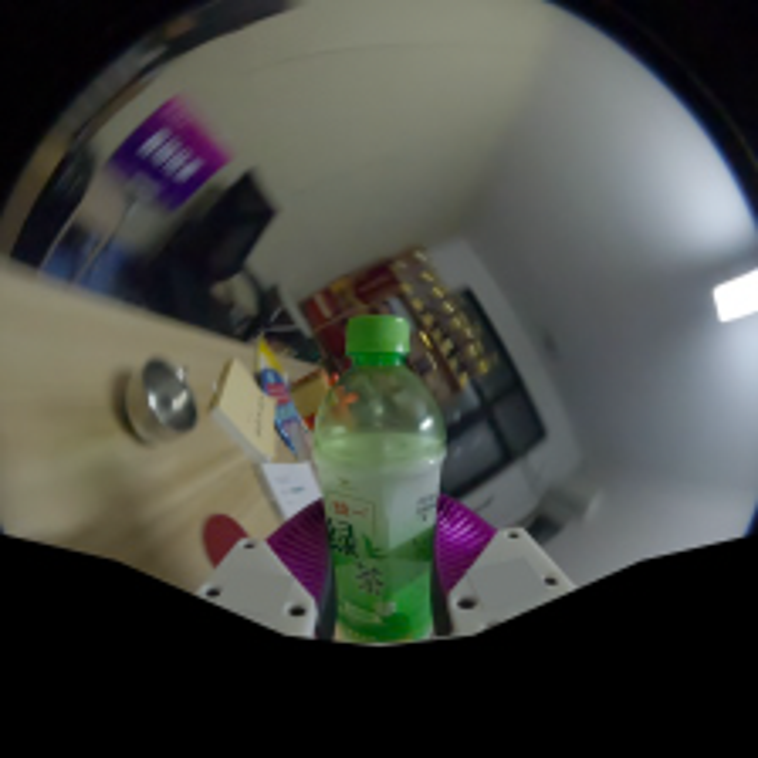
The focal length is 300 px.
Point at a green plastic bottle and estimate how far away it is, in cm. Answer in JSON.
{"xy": [380, 475], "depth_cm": 9.5}
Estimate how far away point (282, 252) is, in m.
2.148
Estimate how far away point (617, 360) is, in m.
2.077
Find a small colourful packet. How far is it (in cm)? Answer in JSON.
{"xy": [282, 400], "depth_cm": 72.6}
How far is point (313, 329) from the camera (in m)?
3.258
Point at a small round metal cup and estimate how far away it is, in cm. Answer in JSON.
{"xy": [160, 397], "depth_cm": 24.1}
